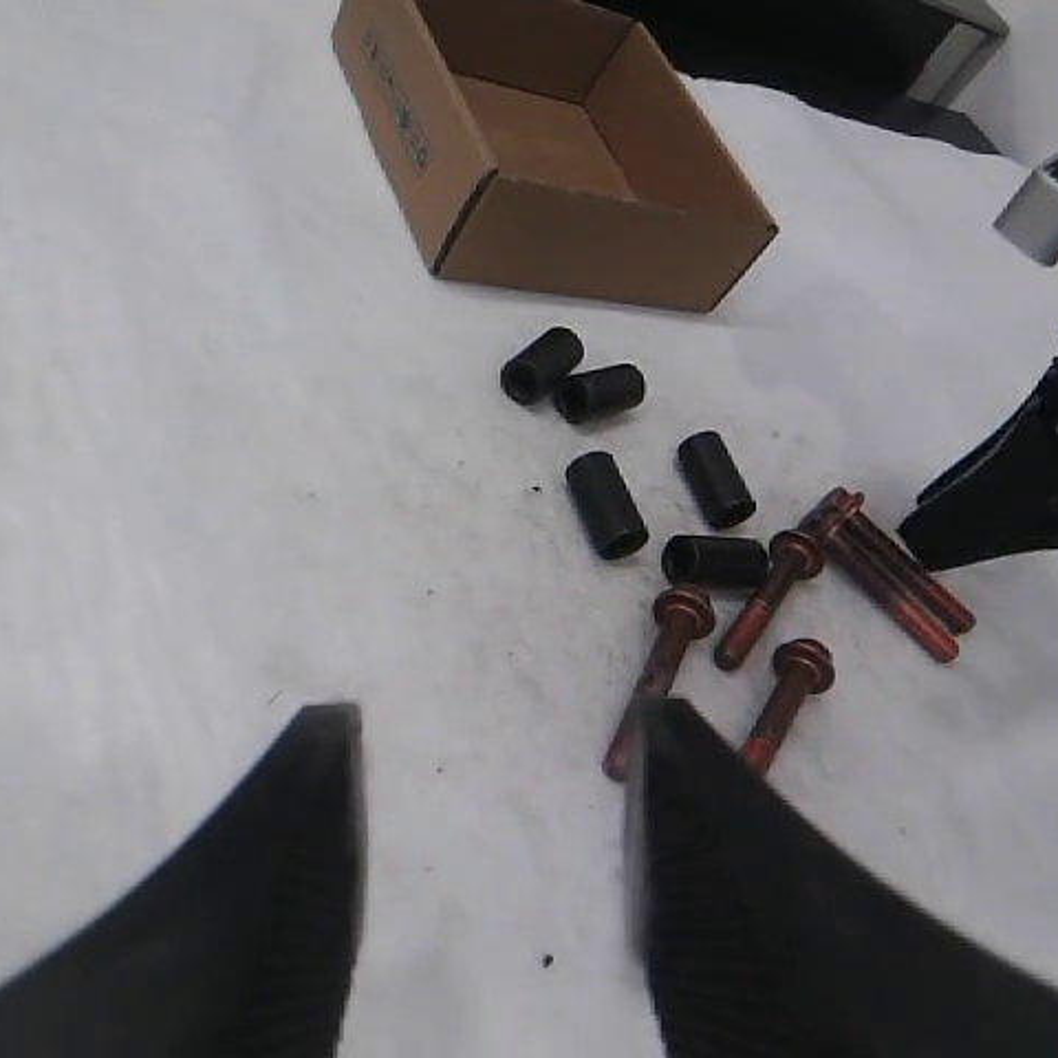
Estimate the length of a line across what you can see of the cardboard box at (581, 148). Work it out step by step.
Actual size ≈ 16.1 cm
Edge pixels: (364, 120), (740, 169)
Size in pixels = √((740 − 364)² + (169 − 120)²) = 379 px
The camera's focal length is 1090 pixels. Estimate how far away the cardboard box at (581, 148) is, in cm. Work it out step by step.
Depth = focal length × actual size / size in pixels = 1090 × 16.1 / 379 = 46.3 cm
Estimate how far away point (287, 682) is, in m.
0.273
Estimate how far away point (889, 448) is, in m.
0.487
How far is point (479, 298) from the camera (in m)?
0.414
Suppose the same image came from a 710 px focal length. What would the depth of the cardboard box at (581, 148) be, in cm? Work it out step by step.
Depth = focal length × actual size / size in pixels = 710 × 16.1 / 379 = 30.2 cm
